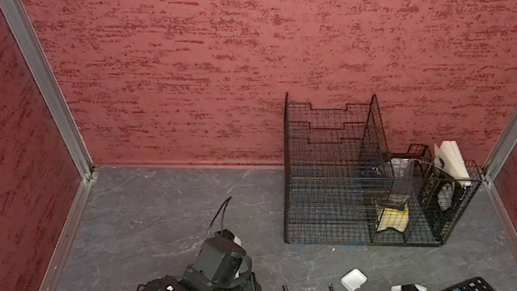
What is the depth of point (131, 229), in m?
1.096
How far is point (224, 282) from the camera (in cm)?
63.6
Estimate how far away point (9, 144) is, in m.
0.916
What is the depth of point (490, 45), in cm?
97.9
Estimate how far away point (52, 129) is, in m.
1.100
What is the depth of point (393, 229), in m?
1.072
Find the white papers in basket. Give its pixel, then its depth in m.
(447, 156), 0.998 m
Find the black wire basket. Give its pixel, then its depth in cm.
(343, 185), 120.5 cm
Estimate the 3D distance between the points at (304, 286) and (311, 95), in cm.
47.8
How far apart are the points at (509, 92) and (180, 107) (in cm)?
84.9
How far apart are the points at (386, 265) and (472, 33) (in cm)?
56.8
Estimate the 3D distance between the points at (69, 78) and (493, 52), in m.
1.026
